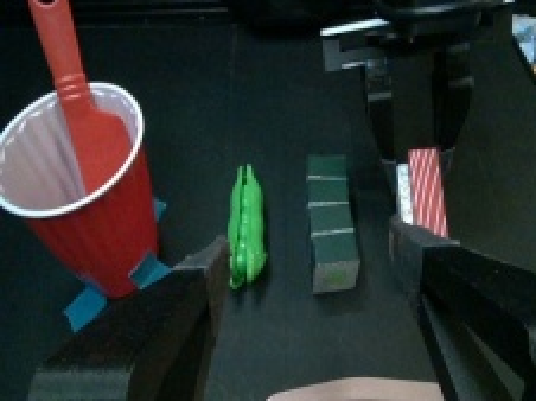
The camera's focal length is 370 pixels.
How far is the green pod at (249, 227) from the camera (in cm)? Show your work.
Actual size ≈ 3.3 cm
Edges: (228, 227), (266, 227)
Size in the image = 266 - 228 = 38 px
Depth = focal length · actual size / size in the image = 370 · 3.3 / 38 = 32.1 cm
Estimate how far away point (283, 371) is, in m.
0.289
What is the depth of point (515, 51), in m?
0.493
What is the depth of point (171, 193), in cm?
37.3
